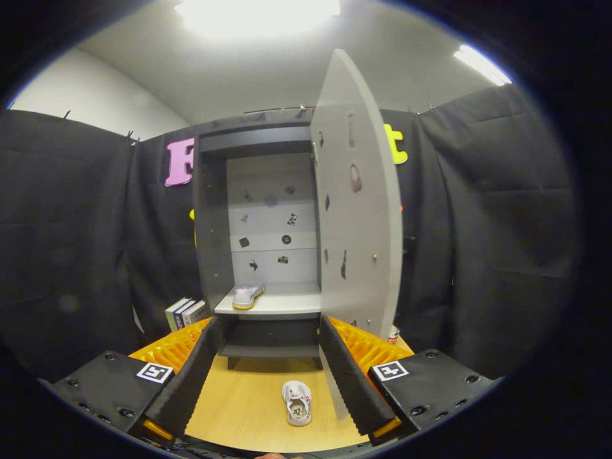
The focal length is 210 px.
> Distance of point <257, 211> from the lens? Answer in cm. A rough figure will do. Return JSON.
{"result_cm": 84}
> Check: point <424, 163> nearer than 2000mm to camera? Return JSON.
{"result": true}
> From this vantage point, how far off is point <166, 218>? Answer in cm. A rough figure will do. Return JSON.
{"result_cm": 89}
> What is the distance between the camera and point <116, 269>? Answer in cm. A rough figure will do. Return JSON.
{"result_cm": 75}
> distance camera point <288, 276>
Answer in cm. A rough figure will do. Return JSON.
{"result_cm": 85}
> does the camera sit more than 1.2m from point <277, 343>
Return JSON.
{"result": false}
